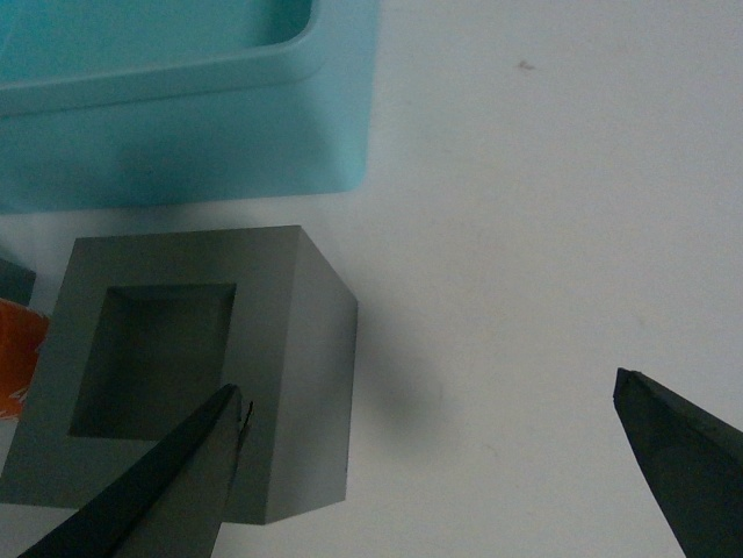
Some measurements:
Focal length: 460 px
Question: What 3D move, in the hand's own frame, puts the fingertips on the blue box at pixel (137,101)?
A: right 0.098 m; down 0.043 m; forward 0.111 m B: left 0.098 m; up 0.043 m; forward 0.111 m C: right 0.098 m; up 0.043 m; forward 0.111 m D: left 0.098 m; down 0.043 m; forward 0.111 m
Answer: B: left 0.098 m; up 0.043 m; forward 0.111 m

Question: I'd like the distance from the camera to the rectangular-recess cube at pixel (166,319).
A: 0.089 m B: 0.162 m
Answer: B: 0.162 m

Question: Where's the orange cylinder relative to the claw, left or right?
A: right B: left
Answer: B: left

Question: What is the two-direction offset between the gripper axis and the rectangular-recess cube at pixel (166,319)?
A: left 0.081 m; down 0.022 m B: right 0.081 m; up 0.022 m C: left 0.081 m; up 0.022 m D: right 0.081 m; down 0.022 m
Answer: A: left 0.081 m; down 0.022 m

